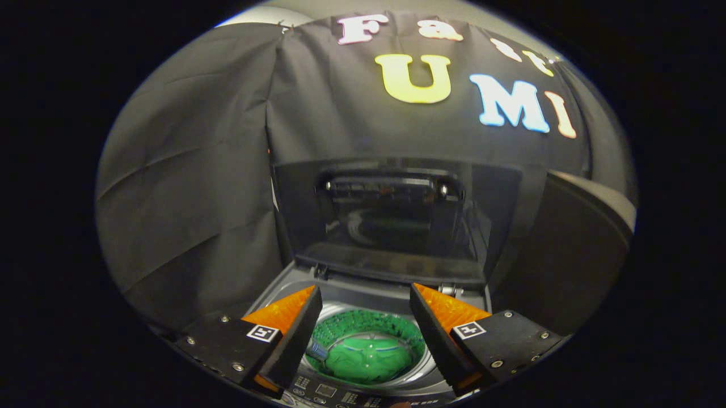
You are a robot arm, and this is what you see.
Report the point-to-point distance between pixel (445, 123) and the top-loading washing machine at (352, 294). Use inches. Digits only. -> 29.0
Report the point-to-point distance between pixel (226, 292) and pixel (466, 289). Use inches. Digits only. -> 33.3
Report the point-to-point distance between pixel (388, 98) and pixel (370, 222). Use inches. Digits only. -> 24.9
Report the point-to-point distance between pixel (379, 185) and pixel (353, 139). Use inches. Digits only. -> 20.7
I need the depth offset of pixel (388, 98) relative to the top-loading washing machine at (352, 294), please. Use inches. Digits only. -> 11.6
